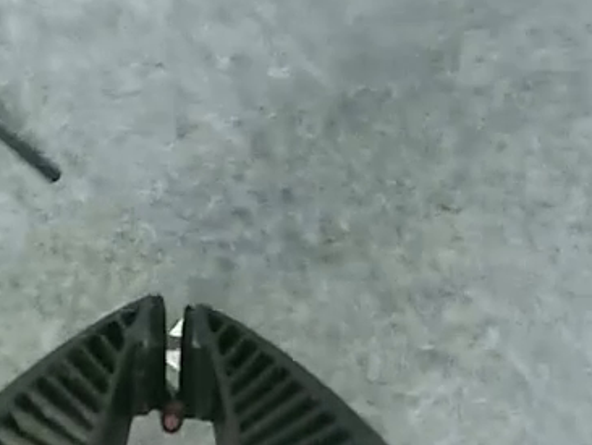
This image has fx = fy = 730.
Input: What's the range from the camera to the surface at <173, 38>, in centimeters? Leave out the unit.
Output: 27.7
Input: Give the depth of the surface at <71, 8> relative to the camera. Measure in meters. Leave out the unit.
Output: 0.267
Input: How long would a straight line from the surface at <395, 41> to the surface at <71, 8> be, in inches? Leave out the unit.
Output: 5.0
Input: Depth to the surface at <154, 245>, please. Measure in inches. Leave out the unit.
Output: 11.0
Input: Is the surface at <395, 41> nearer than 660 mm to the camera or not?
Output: Yes
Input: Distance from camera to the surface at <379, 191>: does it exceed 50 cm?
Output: No
